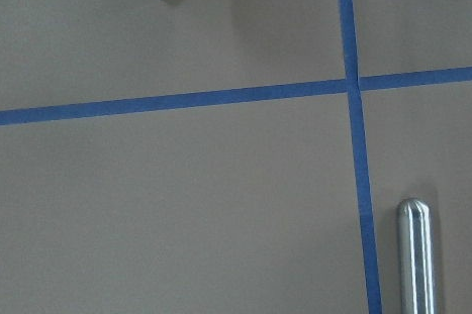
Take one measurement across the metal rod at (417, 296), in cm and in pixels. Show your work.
True size ≈ 2.3 cm
Edge pixels: (402, 297), (434, 296)
Apparent size = √((434 − 402)² + (297 − 296)²) = 32 px
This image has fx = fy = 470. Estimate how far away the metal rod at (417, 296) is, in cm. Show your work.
Distance from the camera = focal length × true size ÷ apparent size = 470 × 2.3 ÷ 32 = 33.8 cm
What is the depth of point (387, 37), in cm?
33.3
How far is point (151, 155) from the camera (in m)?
0.33
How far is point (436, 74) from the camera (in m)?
0.34
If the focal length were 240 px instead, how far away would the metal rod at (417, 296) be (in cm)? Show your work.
Distance from the camera = focal length × true size ÷ apparent size = 240 × 2.3 ÷ 32 = 17.2 cm
